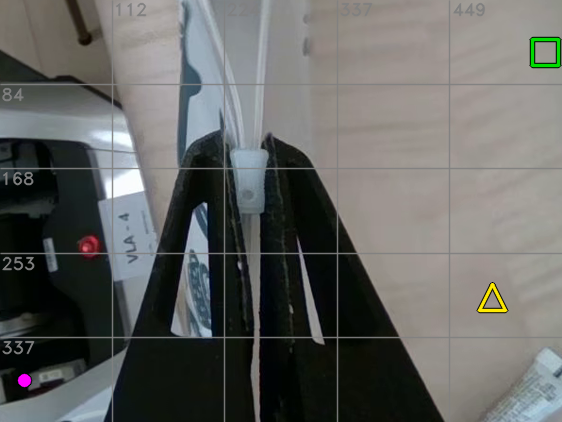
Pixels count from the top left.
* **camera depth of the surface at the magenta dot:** 79.9 centimeters
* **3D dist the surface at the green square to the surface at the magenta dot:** 76.3 centimeters
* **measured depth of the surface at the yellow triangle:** 25.8 centimeters
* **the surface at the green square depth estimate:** 26.8 centimeters
